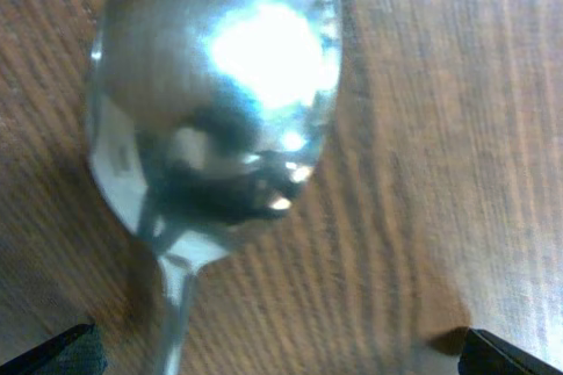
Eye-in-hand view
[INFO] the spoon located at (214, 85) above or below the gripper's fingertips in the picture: Above
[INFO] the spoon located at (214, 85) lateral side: Left
